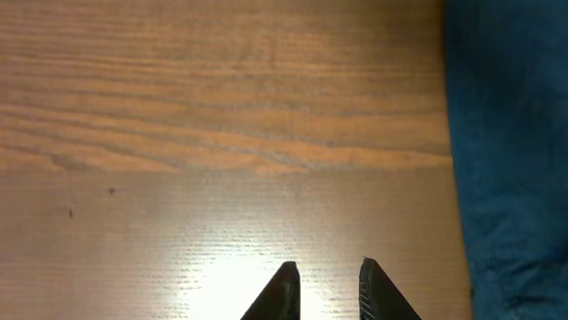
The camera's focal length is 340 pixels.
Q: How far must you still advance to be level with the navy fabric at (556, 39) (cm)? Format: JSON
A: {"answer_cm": 21.5}
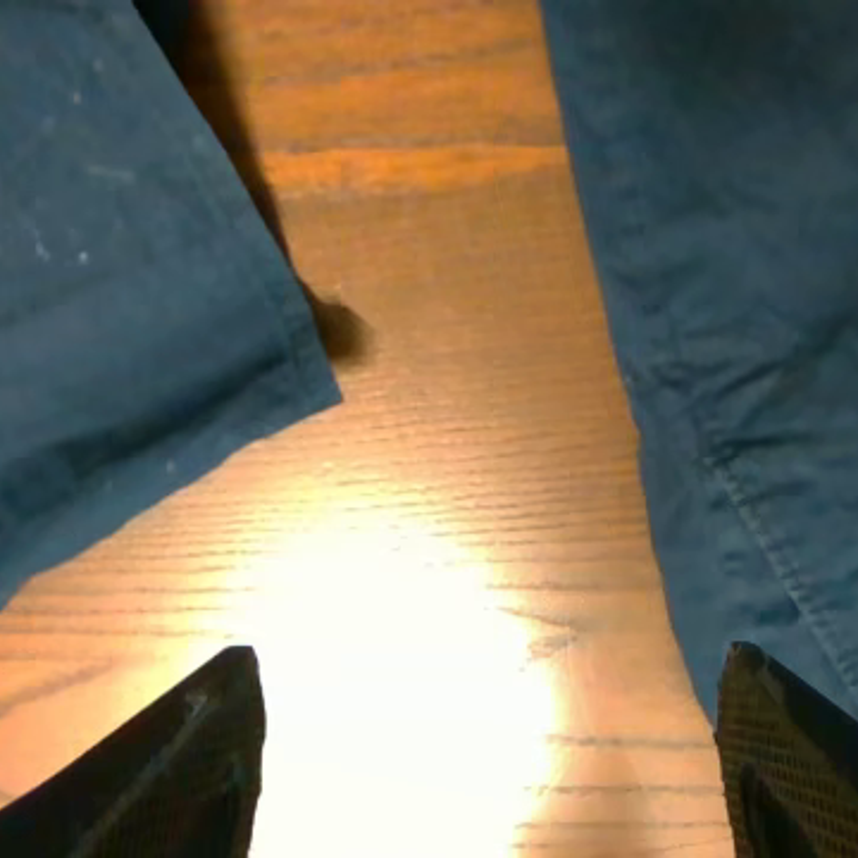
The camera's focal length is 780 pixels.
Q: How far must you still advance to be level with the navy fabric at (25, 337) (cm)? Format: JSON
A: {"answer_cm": 22.2}
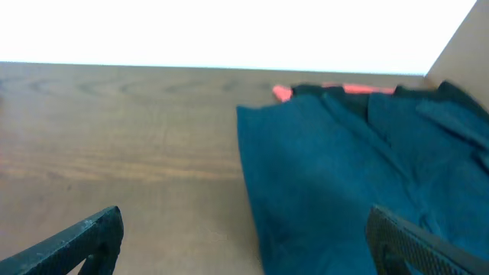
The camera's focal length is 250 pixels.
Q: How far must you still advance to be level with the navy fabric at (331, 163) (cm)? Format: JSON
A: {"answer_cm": 30.1}
